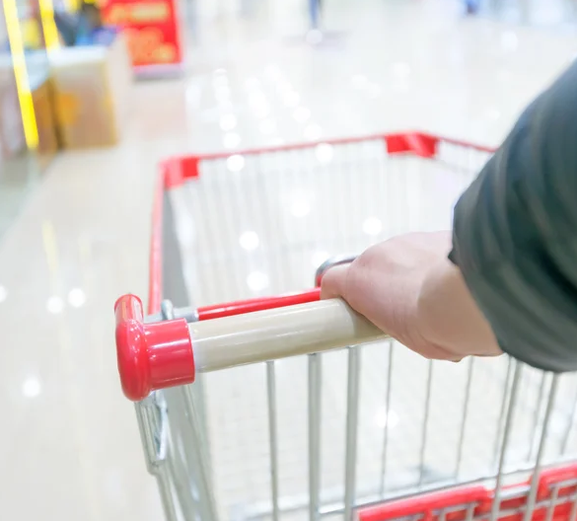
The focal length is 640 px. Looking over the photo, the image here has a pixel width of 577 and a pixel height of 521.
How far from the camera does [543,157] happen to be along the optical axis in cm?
37

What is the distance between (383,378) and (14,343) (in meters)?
1.40

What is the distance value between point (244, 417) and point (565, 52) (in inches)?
270

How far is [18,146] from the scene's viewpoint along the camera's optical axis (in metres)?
3.87

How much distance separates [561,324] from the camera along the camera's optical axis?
0.41m

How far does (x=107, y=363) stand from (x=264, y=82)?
490 centimetres

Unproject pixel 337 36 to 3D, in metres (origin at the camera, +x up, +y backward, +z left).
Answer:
(3.17, -9.11, -0.70)

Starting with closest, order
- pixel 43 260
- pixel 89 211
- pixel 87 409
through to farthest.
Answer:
pixel 87 409
pixel 43 260
pixel 89 211

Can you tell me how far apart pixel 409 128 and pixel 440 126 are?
23cm

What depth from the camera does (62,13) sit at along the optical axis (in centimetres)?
510

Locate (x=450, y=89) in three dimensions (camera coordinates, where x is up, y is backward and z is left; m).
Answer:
(1.54, -5.80, -1.45)

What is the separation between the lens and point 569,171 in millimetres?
359

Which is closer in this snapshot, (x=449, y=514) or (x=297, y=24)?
(x=449, y=514)

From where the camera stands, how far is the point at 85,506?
163 centimetres

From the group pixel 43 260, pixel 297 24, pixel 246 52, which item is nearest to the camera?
pixel 43 260

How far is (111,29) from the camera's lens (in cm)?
562

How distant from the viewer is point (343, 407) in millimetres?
1720

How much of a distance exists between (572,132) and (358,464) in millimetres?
1243

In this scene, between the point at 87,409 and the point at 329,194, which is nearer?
the point at 87,409

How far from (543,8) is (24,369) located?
10.5 metres

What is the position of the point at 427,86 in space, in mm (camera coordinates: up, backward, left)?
(1608, -5961, -1284)

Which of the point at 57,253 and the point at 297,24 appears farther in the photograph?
the point at 297,24

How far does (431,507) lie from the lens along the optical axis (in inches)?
35.4
